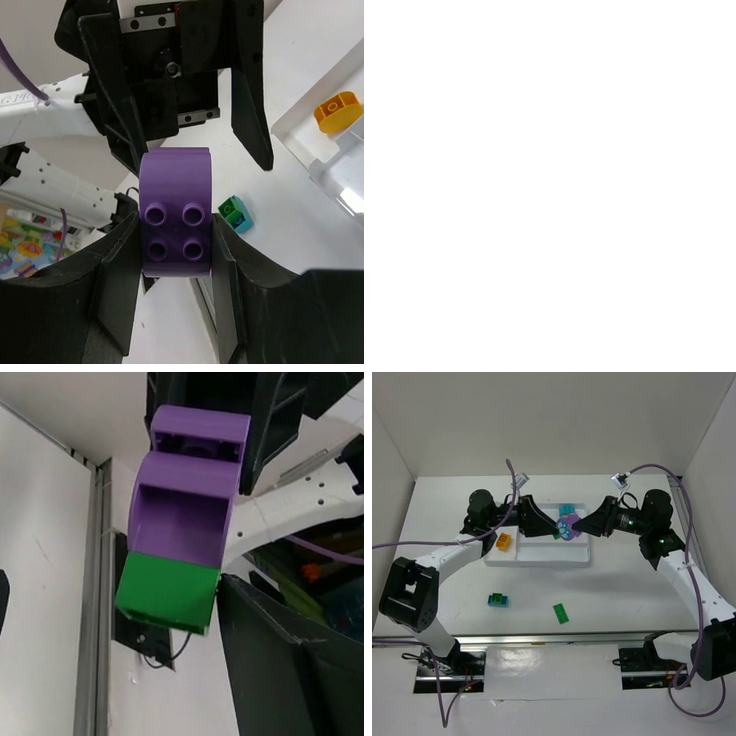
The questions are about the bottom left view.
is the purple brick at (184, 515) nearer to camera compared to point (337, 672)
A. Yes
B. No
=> B
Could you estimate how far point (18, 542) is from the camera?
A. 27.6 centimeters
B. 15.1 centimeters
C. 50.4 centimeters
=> C
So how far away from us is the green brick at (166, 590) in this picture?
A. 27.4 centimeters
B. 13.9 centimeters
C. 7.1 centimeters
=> B
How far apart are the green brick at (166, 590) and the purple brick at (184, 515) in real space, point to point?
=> 2.6 centimeters
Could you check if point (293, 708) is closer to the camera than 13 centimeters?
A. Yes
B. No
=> A
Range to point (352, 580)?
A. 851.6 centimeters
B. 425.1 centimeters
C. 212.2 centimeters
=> B
